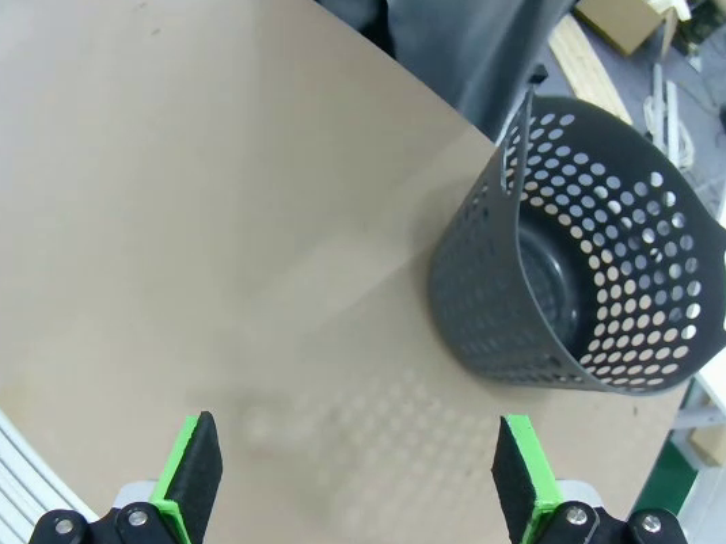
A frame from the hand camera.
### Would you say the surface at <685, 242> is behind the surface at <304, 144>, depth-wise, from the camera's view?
No.

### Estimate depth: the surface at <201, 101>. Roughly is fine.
495 mm.

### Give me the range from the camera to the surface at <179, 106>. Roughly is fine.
487 mm.

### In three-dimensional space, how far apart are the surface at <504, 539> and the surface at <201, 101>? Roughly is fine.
565 mm.

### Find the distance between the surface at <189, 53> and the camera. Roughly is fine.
510 mm.

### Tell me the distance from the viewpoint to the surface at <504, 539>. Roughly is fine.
440 mm.

